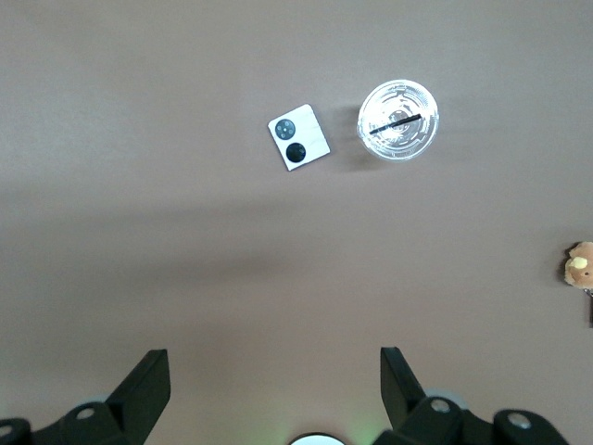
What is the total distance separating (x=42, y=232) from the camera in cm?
62.5

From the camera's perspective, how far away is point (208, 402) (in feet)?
2.265

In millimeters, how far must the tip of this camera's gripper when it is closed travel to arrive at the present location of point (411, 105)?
368

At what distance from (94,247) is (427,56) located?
2.101 feet

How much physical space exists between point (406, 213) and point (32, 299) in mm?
691

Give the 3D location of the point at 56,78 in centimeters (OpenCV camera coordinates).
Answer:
(-39.1, -23.5, 57.2)

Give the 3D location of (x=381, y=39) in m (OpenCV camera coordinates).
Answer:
(0.126, -0.282, 0.545)

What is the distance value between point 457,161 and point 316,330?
0.377 metres

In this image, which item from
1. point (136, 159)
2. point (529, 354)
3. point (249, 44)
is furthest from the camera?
point (529, 354)

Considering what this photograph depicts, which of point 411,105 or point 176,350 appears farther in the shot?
point 176,350

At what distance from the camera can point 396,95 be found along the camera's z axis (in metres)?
0.429

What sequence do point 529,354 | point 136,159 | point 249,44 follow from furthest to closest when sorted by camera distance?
point 529,354 > point 136,159 > point 249,44

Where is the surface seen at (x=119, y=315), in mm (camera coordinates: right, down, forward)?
(-331, 169, 657)

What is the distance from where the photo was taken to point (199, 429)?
704 mm

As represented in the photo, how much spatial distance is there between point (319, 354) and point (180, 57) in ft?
1.836

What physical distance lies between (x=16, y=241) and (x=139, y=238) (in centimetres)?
22.4

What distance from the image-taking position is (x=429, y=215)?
1.966ft

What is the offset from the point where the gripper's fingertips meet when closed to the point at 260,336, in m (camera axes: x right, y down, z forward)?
(-0.059, 0.147, 0.493)

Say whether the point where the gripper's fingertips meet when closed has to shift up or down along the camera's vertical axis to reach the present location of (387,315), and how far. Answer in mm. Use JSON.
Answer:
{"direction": "down", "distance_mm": 104}

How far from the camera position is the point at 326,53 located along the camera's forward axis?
552mm

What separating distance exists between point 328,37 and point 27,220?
1.953 ft

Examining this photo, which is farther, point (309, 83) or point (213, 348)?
point (213, 348)

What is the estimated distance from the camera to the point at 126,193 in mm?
607

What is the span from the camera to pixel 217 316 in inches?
25.62

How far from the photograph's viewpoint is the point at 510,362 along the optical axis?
0.651m

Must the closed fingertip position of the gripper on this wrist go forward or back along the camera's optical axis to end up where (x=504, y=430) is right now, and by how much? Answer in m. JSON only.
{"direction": "back", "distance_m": 0.071}

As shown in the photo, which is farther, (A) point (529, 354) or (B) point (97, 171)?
(A) point (529, 354)
